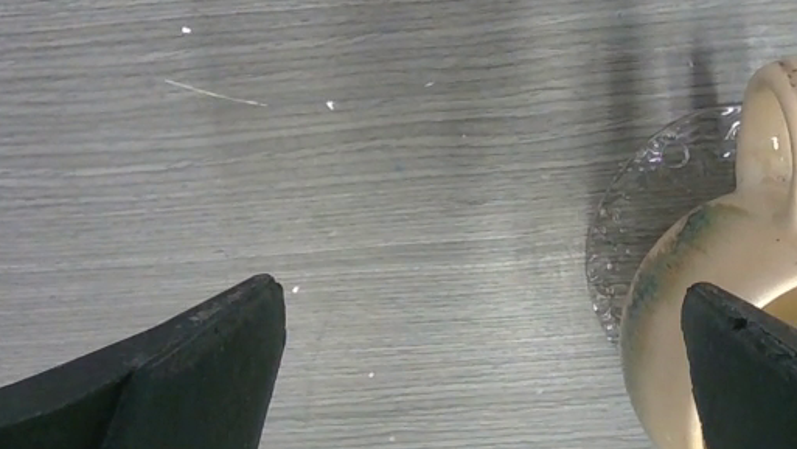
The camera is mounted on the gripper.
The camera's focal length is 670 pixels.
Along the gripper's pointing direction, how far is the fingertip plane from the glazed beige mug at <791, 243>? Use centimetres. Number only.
2.1
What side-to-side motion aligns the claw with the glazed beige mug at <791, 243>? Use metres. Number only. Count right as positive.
0.079
